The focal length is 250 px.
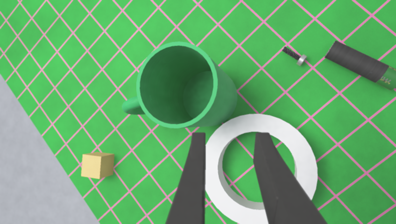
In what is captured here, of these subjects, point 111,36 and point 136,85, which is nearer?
point 136,85

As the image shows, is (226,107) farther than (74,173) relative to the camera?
No

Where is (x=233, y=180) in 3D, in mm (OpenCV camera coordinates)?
(39, 74, 278)

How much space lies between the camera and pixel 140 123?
12.33 inches

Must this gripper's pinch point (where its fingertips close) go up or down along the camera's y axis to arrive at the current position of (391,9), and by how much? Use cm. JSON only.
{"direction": "up", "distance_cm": 11.4}

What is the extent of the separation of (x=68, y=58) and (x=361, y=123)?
0.36m

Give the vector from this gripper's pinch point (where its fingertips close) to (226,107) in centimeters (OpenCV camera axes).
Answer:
(1.0, -2.2, 10.9)

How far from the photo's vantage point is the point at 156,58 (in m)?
0.20

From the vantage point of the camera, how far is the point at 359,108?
0.24 m

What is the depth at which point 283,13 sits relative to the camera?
26.9cm

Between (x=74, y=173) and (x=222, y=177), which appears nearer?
(x=222, y=177)

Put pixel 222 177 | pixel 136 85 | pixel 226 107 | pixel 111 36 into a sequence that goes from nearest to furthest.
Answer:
pixel 136 85 → pixel 226 107 → pixel 222 177 → pixel 111 36

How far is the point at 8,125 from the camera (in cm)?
147.0

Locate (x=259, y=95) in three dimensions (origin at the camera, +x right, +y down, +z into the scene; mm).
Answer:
(66, -18, 273)

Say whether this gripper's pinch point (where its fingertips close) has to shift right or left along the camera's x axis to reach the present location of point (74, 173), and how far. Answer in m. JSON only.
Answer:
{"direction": "left", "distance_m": 0.180}

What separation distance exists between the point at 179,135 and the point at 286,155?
12.0cm

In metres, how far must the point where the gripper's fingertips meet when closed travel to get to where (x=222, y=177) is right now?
0.16

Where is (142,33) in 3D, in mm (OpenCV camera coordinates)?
(-69, -98, 317)

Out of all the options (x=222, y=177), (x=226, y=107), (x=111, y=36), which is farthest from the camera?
(x=111, y=36)

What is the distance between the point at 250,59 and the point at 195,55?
0.09 metres

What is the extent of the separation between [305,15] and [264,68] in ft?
0.22

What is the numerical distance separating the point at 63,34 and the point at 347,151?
380mm

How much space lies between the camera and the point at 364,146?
243mm

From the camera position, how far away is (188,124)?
186 millimetres

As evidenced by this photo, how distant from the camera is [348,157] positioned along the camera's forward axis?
24.7cm

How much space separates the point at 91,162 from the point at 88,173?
0.01 metres

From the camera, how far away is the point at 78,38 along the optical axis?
0.34 meters
